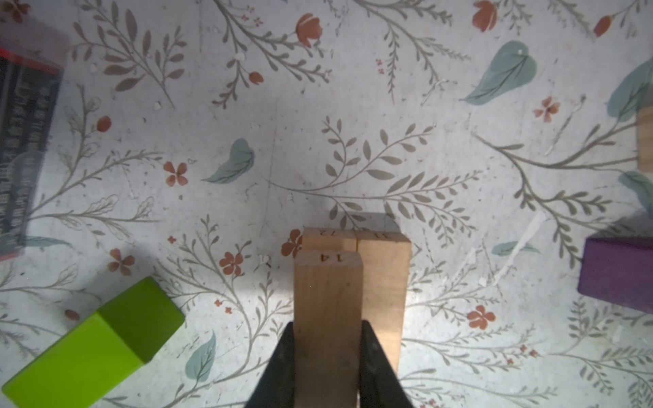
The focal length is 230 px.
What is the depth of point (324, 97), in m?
0.11
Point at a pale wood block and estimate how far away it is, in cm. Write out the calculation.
Location: (327, 326)
Opposite edges: (293, 328), (361, 330)
Size in pixels = sqrt((361 - 293)**2 + (330 - 328)**2) = 68 px
Physical size ~ 2.4 cm
Distance from the camera = focal length * physical size / size in pixels = 230 * 2.4 / 68 = 8.1 cm
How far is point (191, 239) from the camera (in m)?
0.12
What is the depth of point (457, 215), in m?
0.12
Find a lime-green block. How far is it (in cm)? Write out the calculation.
Location: (116, 340)
Opposite edges: (74, 329), (117, 384)
Size in pixels = sqrt((117 - 74)**2 + (384 - 329)**2) = 70 px
Physical size ~ 2.9 cm
Distance from the camera = focal length * physical size / size in pixels = 230 * 2.9 / 70 = 9.5 cm
